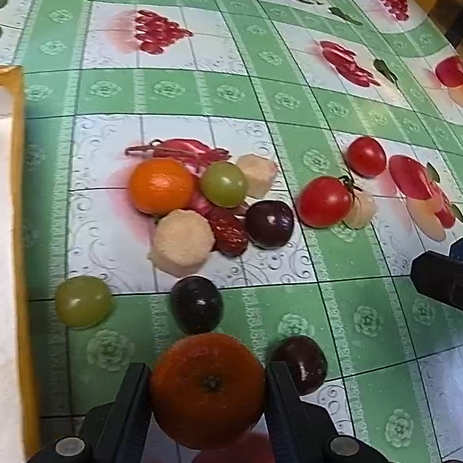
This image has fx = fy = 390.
Q1. A gripper sweeps horizontally across the image from the left edge to the right edge. Which does it pass first, the round orange tangerine at 207,392 or the dark plum?
A1. the round orange tangerine

Q2. To shift a digital zoom from framing the round orange tangerine at 207,392 to framing the dark plum, which horizontal direction must the view pan in the image, right or left?
A2. right

Q3. Someone says the round orange tangerine at 207,392 is farther from the camera than the dark plum. Are they right?
A3. no

Q4. Which statement about distance from the camera is true: the dark plum is nearer or the round orange tangerine at 207,392 is nearer?
A4. the round orange tangerine is nearer

